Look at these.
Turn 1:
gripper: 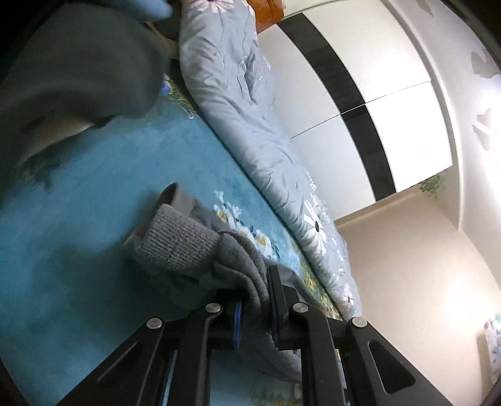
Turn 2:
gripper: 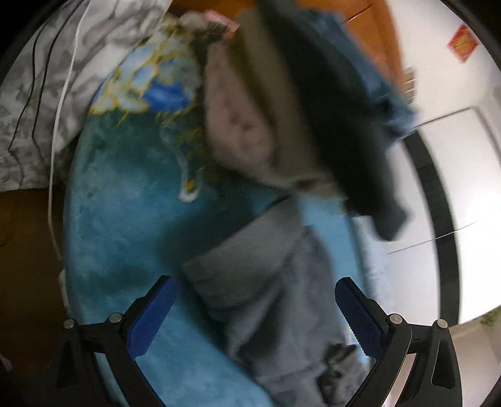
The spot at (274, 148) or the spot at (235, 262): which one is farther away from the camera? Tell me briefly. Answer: Farther: the spot at (274, 148)
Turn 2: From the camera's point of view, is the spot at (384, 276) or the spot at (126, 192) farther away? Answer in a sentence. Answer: I'd go with the spot at (384, 276).
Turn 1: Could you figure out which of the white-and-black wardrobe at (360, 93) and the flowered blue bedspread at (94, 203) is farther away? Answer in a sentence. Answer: It's the white-and-black wardrobe.
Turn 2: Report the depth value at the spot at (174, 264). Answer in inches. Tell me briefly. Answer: Roughly 5.4 inches from the viewpoint.
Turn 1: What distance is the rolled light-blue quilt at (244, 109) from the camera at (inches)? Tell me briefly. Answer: 21.2 inches.
